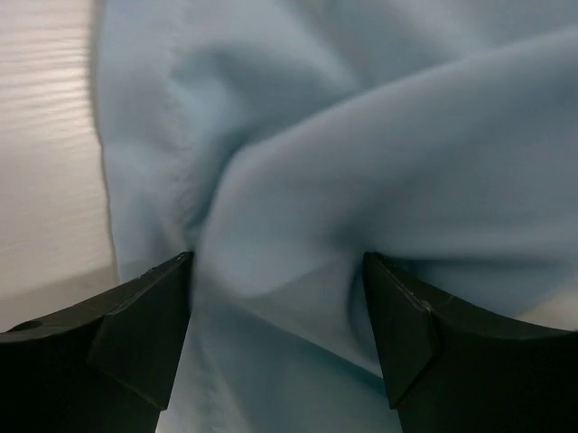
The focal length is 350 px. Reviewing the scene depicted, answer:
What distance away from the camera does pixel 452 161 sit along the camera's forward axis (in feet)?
0.408

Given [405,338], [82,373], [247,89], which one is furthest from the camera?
[247,89]

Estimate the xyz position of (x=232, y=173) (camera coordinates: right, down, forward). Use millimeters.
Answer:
(-22, -18, 133)

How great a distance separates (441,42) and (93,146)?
13.2cm

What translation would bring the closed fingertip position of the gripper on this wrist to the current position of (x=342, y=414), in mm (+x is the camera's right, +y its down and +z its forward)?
(28, 67, 1)

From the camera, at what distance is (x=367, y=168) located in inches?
4.89

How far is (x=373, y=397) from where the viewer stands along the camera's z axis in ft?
0.493

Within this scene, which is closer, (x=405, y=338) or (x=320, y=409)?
(x=405, y=338)

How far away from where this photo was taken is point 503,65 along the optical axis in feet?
0.385

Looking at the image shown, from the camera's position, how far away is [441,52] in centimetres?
12.4

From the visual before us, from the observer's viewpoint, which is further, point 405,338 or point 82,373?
point 405,338

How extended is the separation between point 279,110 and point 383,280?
2.85 inches

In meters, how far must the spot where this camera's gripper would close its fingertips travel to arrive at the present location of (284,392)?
0.057

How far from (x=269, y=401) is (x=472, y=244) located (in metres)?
0.106

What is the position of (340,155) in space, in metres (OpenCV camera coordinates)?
(0.017, -0.023, 0.123)

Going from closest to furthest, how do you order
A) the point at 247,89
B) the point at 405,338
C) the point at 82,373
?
the point at 82,373 < the point at 405,338 < the point at 247,89

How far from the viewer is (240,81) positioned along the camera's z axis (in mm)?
129

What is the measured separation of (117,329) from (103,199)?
0.226 feet

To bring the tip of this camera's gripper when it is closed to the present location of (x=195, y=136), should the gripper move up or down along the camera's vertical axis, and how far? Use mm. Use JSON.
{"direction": "up", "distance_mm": 48}

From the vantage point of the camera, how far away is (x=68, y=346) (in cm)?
6.6

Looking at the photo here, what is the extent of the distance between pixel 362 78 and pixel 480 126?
4.5 centimetres

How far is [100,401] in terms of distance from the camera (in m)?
0.077

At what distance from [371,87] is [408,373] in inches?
3.83

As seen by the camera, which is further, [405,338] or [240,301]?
[240,301]

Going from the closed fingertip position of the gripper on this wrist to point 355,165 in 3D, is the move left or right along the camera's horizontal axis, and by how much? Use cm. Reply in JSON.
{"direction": "right", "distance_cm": 2.8}

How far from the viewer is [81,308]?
3.47 inches

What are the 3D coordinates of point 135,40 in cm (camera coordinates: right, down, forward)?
(-5.7, -6.6, 12.7)
